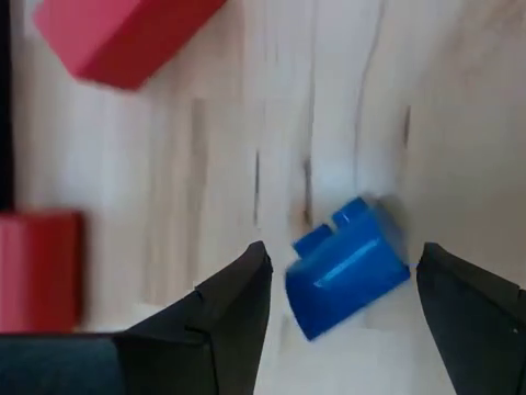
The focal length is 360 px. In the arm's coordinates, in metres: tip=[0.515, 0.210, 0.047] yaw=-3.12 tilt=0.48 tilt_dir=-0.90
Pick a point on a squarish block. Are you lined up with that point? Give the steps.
Squarish block: pixel (345, 267)
Where the gripper would land: (343, 263)
Gap right in the image ≈ 0.002 m
Gap up in the image ≈ -0.001 m
Image right, in the arm's axes = (cos(yaw), sin(yaw)) = (cos(-3.12), sin(-3.12)) = (-1.000, -0.022)
Image up, in the arm's axes = (-sin(yaw), cos(yaw)) = (0.022, -1.000)
Move = gap right × image right + gap up × image up = 0.002 × (-1.000, -0.022) + (-0.001) × (0.022, -1.000) = (-0.002, 0.001) m
New position = tip + move = (0.515, 0.210) + (-0.002, 0.001) = (0.513, 0.211) m
Length of the move = √((-0.002)² + 0.001²) = 0.002 m
Lined up (within 0.02 m)? 0.002 < 0.02, so yes
